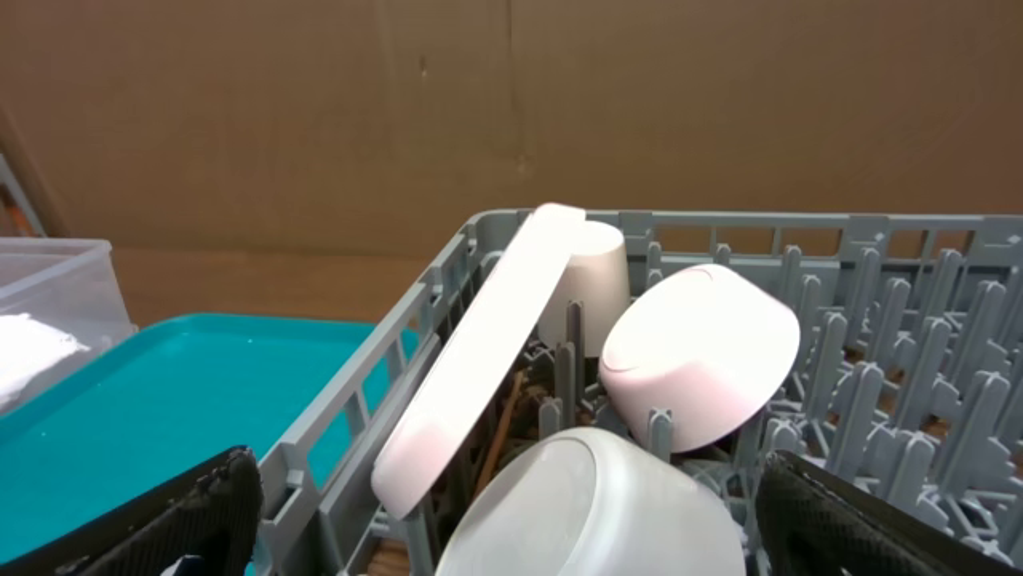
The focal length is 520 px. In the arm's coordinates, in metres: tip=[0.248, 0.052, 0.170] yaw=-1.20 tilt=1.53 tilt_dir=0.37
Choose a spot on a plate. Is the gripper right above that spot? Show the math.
Plate: at (481, 360)
Going straight down, the gripper lands: below the image
Error right in the image ≈ -0.013 m
Error up in the image ≈ 0.096 m
Image right, in the arm's axes = (cos(yaw), sin(yaw)) = (cos(-1.20), sin(-1.20)) = (0.362, -0.932)
Image up, in the arm's axes = (-sin(yaw), cos(yaw)) = (0.932, 0.362)
Move = error right × image right + error up × image up = -0.013 × (0.362, -0.932) + 0.096 × (0.932, 0.362) = (0.085, 0.047) m
New position = tip + move = (0.248, 0.052) + (0.085, 0.047) = (0.333, 0.099) m
Length of the move = √(0.085² + 0.047²) = 0.097 m
Lined up (within 0.02 m)? 0.097 ≥ 0.02, so no
